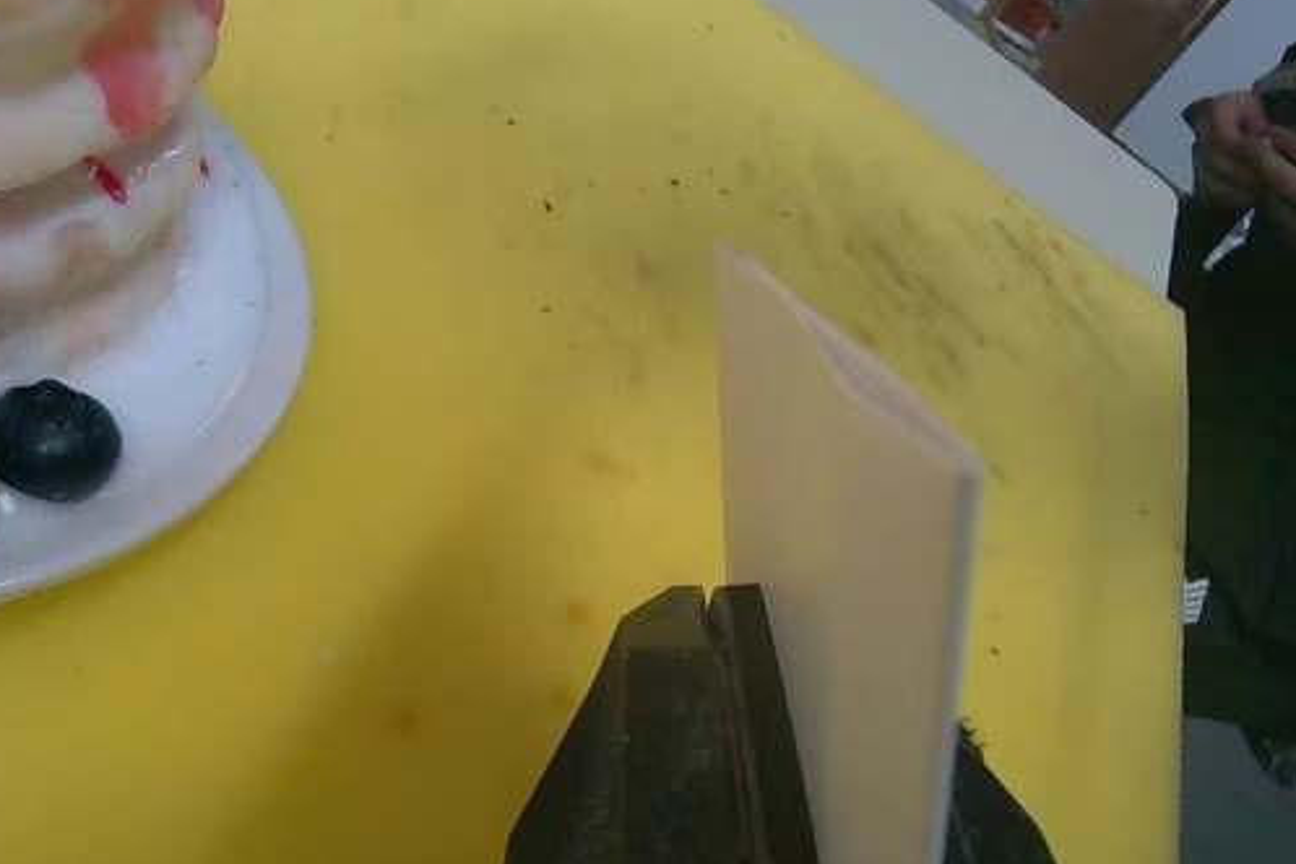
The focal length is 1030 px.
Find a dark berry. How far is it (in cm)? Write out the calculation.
Position in the image: (53, 443)
Endpoints: (23, 489), (72, 392)
Size in the image = sqrt((72 - 23)^2 + (489 - 392)^2) = 109 px
True size: about 1.2 cm
Distance = focal length * true size / size in the image = 1030 * 1.2 / 109 = 11.3 cm
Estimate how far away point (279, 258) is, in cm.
15.1
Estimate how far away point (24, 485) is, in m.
0.106
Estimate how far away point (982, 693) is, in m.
0.187
